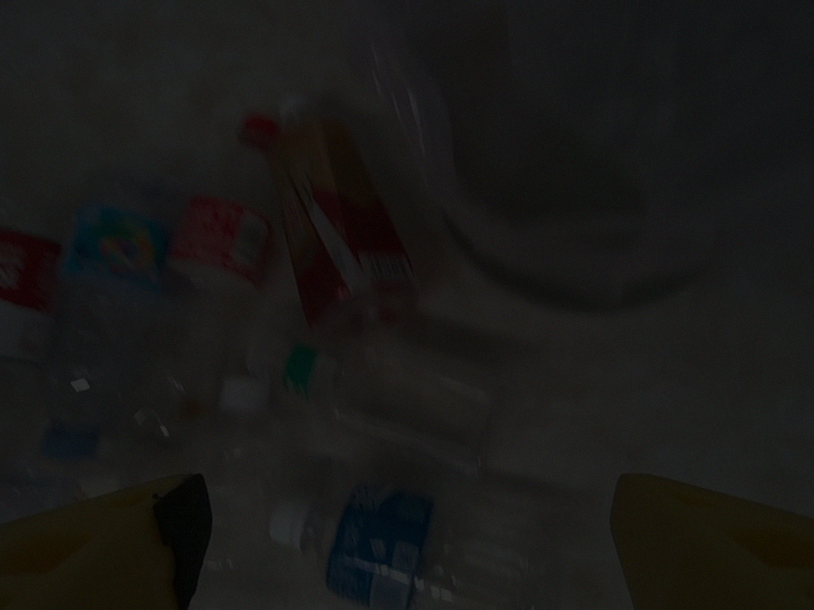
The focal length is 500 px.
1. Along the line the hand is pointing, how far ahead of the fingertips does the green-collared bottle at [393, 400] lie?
Around 21.1 cm.
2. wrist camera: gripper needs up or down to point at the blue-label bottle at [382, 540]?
Down.
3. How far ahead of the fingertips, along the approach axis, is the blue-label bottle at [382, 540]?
Around 11.1 cm.
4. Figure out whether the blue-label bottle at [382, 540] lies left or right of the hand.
Left.
